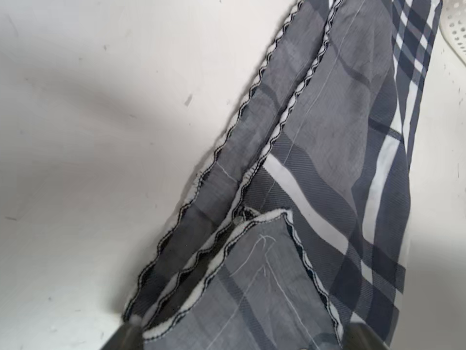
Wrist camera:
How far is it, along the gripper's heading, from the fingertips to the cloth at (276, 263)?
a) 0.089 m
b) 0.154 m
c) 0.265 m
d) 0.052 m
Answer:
a
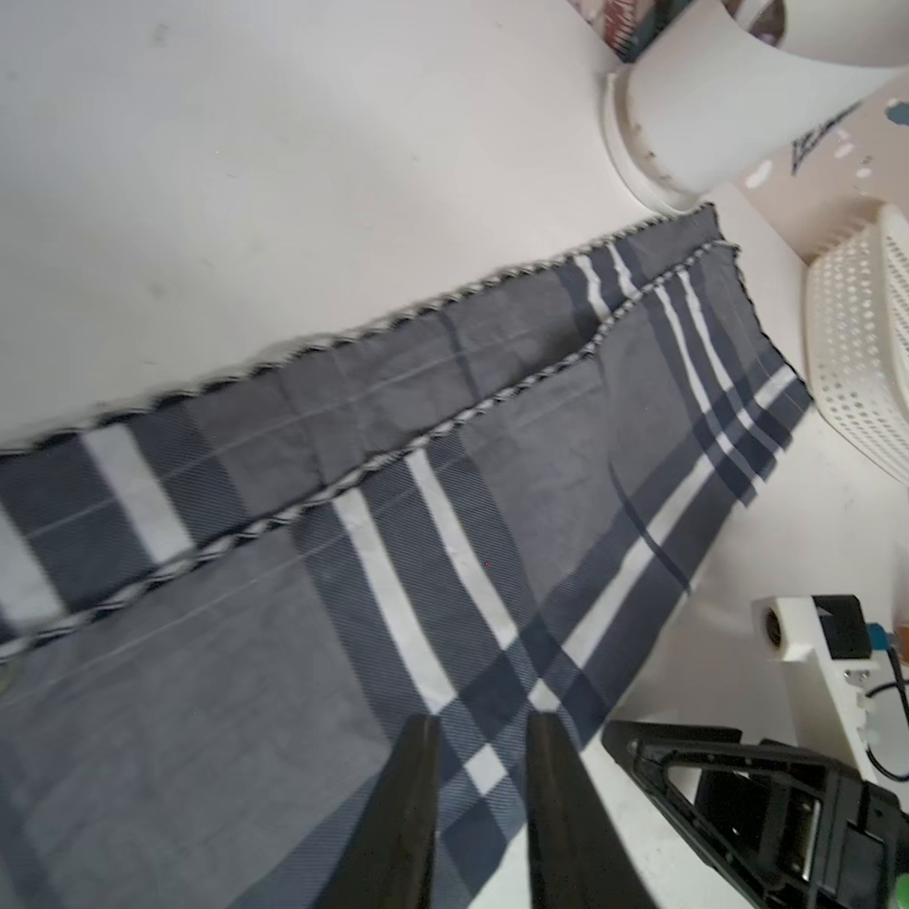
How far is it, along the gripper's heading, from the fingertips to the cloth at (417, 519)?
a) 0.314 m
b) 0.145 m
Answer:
b
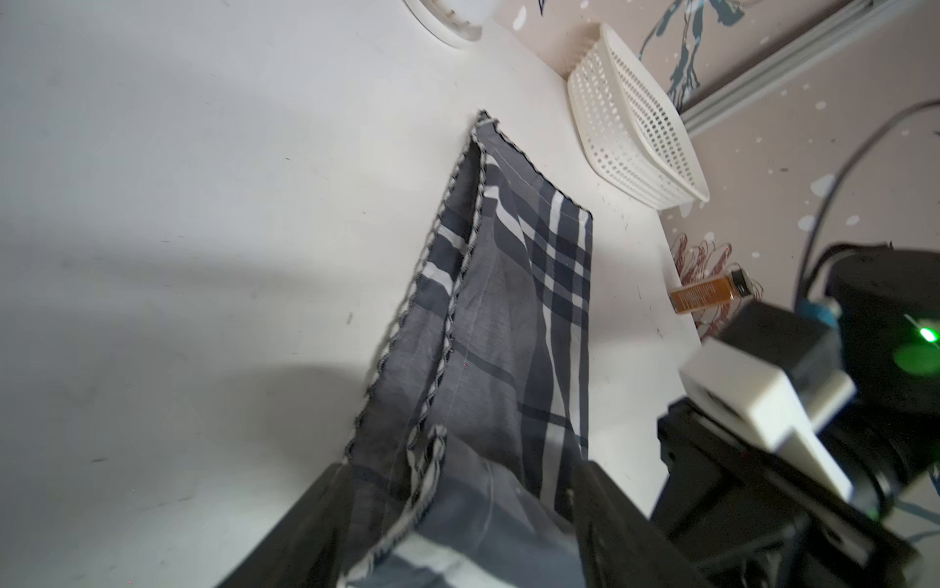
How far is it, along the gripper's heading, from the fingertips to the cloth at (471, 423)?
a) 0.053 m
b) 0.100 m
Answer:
b
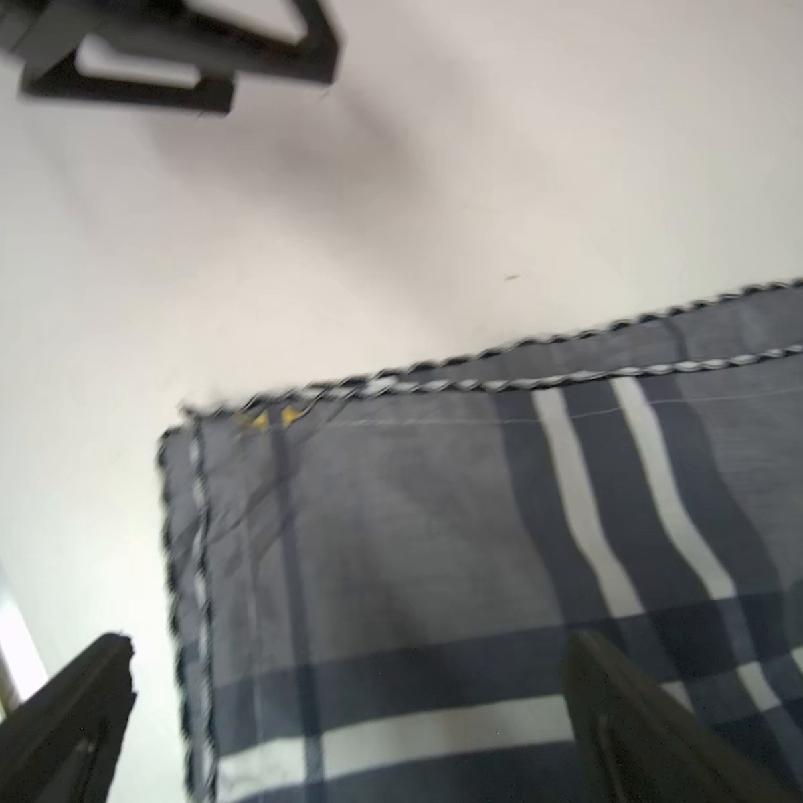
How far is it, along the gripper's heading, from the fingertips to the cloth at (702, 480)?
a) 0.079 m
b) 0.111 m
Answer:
b
